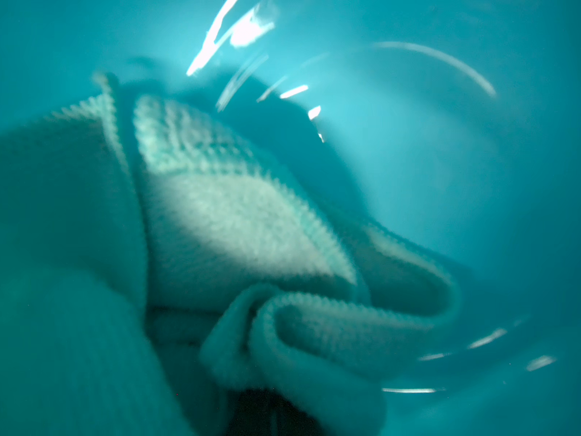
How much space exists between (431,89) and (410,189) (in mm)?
31

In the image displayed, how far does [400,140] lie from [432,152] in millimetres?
12

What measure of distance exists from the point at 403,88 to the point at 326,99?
2.5cm

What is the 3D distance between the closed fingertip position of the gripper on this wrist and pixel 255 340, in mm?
30

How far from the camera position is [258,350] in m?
0.070

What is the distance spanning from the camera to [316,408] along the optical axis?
0.069m

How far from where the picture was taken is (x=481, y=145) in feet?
0.285

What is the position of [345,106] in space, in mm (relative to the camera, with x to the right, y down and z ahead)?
(18, -36, 86)

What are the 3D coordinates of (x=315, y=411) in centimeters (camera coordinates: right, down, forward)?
(0.6, 4.7, 6.5)

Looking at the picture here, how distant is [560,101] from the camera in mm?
82

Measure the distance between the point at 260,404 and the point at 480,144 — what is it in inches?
4.01

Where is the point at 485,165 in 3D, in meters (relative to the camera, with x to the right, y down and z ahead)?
(0.066, -0.017, 0.088)

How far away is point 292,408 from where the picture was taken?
6.5 cm

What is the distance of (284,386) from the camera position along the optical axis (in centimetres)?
6.8

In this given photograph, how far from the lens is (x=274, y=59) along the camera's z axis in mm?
82

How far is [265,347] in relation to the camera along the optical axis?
0.068 metres

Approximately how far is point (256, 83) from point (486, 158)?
0.269 feet

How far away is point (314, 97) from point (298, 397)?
8.6cm

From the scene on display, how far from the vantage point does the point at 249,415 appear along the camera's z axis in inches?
2.40

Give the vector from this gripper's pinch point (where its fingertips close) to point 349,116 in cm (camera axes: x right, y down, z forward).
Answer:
(2.7, -8.2, -0.9)
